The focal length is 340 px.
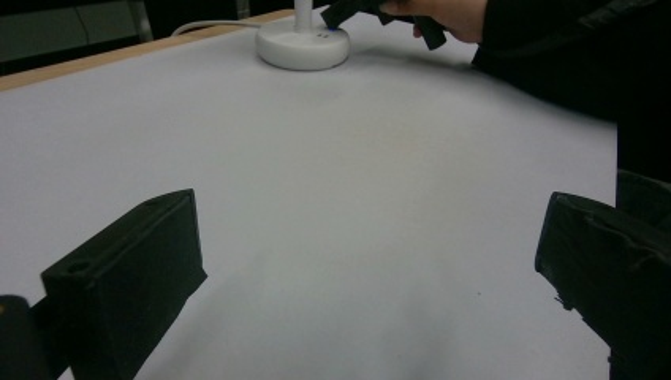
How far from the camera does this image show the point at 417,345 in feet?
0.527

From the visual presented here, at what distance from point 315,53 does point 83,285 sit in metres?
0.379

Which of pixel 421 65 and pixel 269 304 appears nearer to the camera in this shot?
pixel 269 304

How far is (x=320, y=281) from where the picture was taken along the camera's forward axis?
0.608ft

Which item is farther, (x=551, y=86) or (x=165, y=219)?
(x=551, y=86)

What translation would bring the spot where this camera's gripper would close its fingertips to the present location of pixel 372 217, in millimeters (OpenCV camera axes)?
(15, 10, 112)

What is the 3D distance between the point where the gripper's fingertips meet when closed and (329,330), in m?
0.079

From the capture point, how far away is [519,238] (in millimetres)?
217

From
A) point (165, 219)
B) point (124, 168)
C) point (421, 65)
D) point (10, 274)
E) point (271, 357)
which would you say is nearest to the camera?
point (165, 219)

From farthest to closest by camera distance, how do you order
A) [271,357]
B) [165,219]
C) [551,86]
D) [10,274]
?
1. [551,86]
2. [10,274]
3. [271,357]
4. [165,219]

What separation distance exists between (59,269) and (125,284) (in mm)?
11

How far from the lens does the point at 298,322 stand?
167 millimetres

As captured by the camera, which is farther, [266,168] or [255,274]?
[266,168]

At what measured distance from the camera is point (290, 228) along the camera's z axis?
214mm

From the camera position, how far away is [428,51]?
48.6 centimetres

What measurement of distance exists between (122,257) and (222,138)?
23.7 cm

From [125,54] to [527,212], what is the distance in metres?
0.488

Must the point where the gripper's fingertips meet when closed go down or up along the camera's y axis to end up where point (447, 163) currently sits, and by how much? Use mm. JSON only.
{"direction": "up", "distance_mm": 29}

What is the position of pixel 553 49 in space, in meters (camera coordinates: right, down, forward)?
(0.221, -0.143, 0.347)

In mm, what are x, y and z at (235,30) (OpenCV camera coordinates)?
(-166, -263, 564)

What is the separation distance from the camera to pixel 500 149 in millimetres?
298

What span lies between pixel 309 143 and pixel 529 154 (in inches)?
7.47

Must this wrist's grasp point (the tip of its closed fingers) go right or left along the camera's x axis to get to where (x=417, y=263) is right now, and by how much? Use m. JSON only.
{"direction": "right", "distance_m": 0.037}

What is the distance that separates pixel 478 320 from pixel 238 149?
0.207m

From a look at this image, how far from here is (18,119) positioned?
291 mm

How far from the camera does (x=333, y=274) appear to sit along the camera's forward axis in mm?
189

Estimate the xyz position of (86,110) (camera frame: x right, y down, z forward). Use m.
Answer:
(-0.227, -0.073, 0.310)
